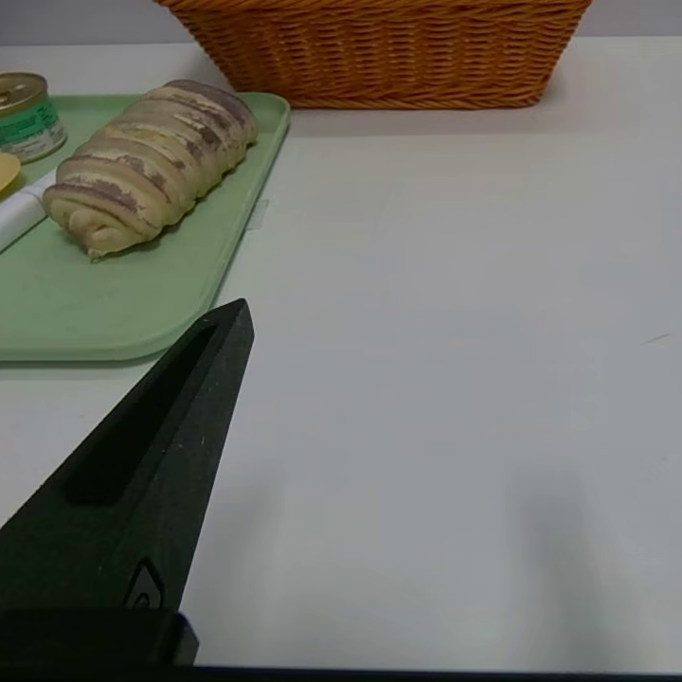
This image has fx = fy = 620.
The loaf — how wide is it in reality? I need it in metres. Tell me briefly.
Something like 0.066 meters.
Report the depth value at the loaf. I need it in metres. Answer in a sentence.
It's roughly 0.309 meters from the lens.
